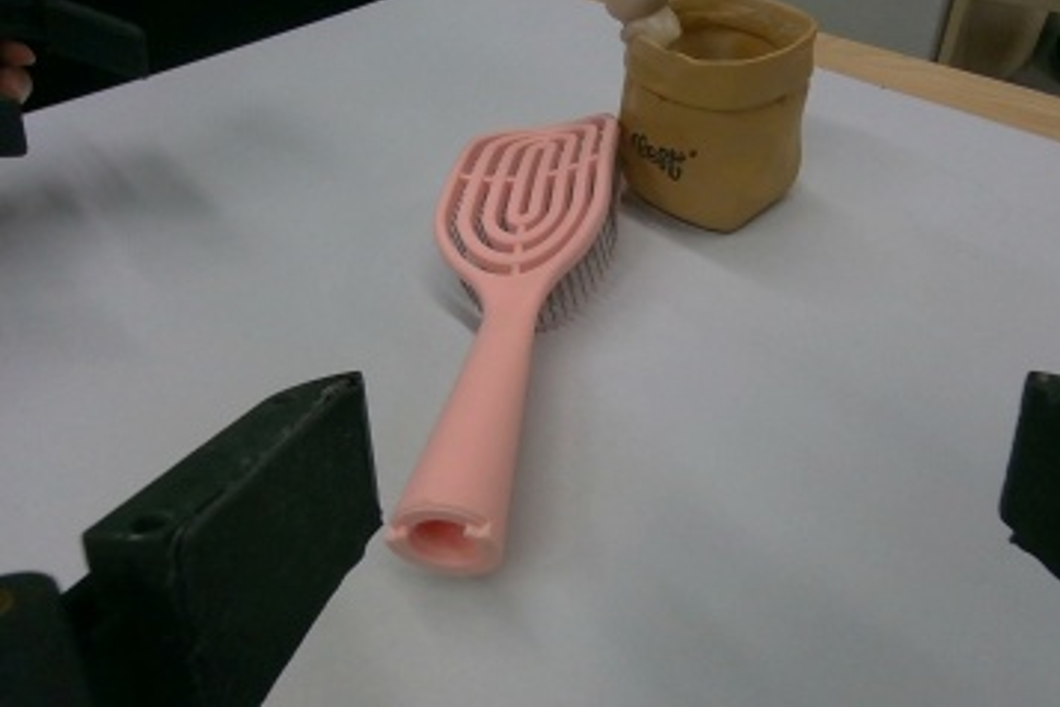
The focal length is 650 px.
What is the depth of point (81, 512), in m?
0.21
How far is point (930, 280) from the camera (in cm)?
26.0
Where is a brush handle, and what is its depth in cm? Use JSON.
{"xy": [446, 524], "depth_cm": 17.5}
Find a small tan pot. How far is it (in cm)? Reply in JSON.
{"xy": [714, 90], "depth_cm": 24.1}
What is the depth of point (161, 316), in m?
0.27
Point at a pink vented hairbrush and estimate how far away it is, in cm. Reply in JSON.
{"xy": [527, 215], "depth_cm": 25.3}
